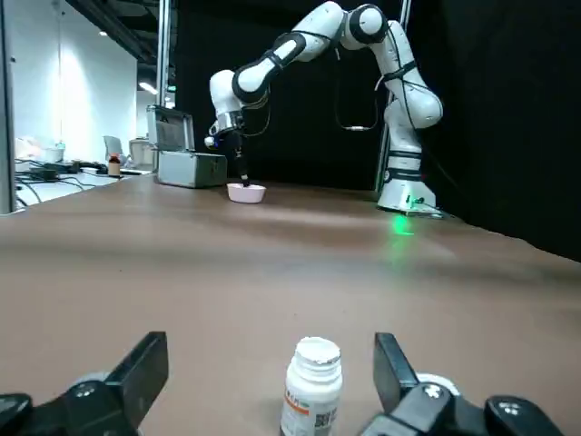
From where the camera sits, does the upright vitamin box at (312,387) lie nearer than the point at (526,322)? yes
What's the camera's distance to the point at (180,120) (cm)? 144.8 centimetres or so.
Is the point at (546,256) nearer to the point the photo was taken from than the point at (383,310)? no
What depth would a depth sensor at the camera report for the point at (182,252) (cm)? 53.4 centimetres from the camera.
Quick check: how far is the point at (276,241) from the upright vitamin box at (312,387) (cm)? Estimated: 46.7 centimetres.
